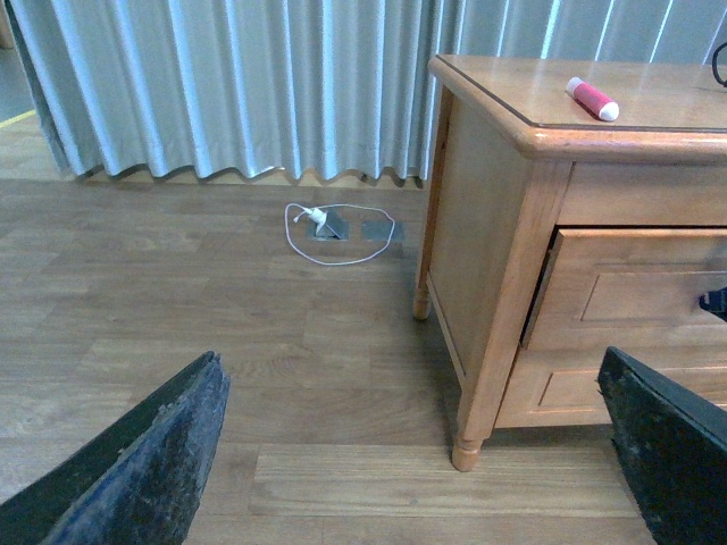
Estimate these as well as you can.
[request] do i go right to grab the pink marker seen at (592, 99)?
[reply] yes
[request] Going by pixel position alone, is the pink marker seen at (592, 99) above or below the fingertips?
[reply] above
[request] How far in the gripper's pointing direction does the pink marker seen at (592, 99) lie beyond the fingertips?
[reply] 361 mm
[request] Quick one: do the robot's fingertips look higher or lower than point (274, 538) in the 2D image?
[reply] higher
